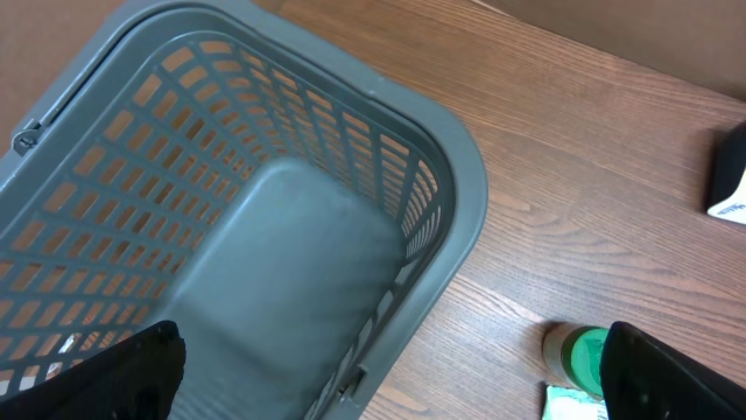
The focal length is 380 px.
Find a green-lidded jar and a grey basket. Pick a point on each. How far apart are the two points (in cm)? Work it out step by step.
Green-lidded jar: pixel (574, 342), depth: about 38.1 cm
Grey basket: pixel (245, 187), depth: about 50.4 cm
Difference across the image: about 40.8 cm
Depth difference = 50.4 - 38.1 = 12.3 cm
Total distance = sqrt(difference across the image^2 + depth difference^2) = sqrt(40.8^2 + 12.3^2) = 42.6 cm
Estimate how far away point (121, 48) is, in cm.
26.9
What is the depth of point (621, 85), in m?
0.52
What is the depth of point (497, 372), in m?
0.45
